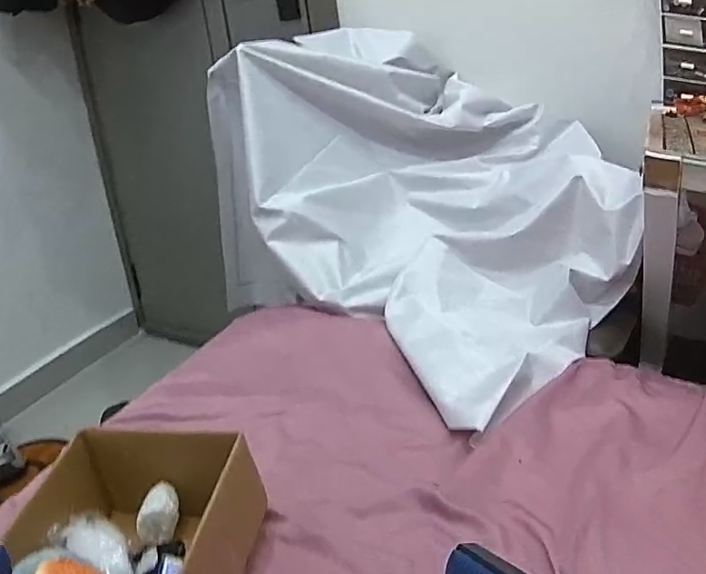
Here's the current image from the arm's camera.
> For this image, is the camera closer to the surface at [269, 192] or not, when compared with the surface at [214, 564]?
no
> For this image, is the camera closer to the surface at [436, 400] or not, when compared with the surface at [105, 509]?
no
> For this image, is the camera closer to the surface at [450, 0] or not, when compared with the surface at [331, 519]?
no
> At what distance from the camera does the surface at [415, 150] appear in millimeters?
1033 millimeters
